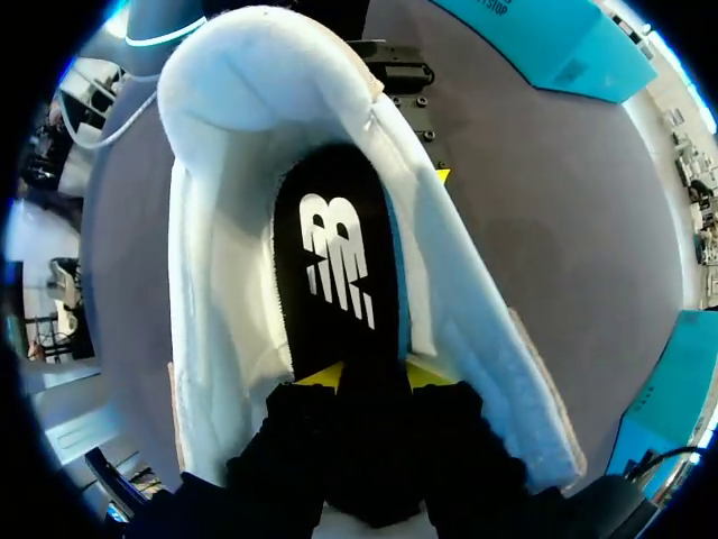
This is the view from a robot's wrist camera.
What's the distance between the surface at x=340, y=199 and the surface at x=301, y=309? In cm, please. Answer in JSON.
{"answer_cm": 5}
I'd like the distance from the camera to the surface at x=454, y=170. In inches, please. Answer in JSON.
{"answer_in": 5}
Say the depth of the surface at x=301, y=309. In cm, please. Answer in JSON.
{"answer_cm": 11}
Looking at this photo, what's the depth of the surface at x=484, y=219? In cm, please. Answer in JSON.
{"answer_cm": 14}
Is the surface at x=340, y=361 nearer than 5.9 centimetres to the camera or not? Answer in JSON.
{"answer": false}
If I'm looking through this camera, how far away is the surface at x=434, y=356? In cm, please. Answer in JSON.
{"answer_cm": 9}
